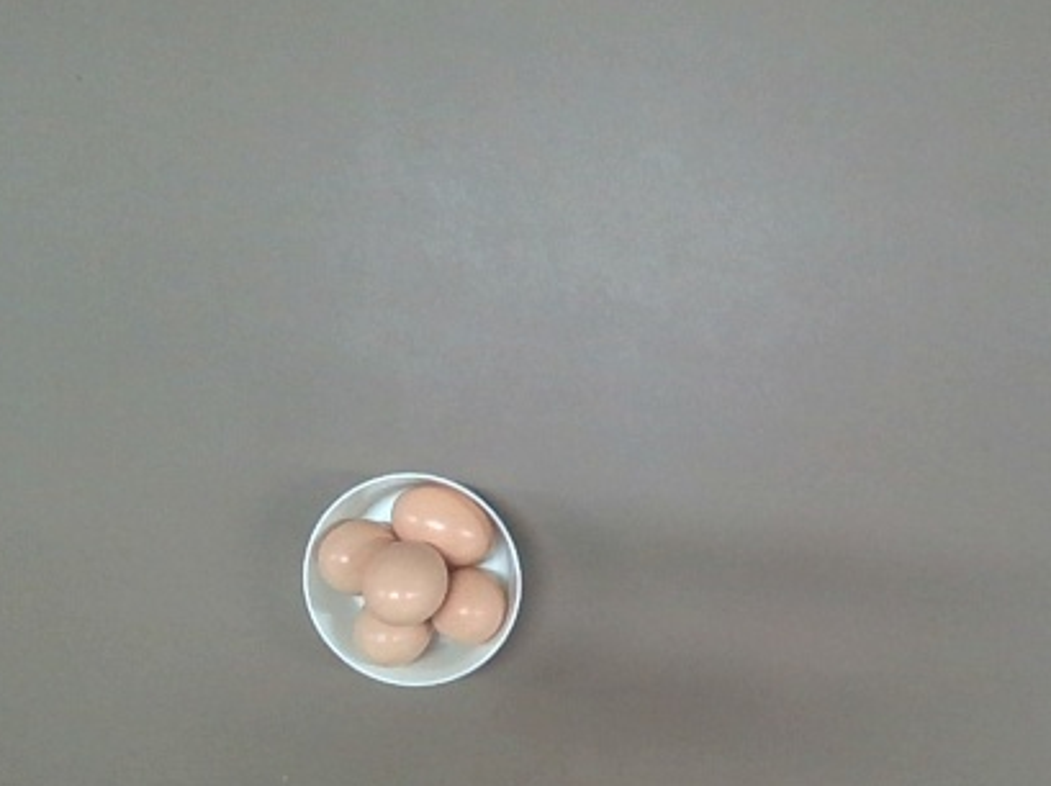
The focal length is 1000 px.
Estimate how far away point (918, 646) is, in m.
0.600
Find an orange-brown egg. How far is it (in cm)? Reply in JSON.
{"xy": [402, 584], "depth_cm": 52.2}
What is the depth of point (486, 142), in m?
0.554
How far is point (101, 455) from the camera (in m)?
0.577
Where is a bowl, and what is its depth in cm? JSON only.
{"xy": [335, 610], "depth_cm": 55.4}
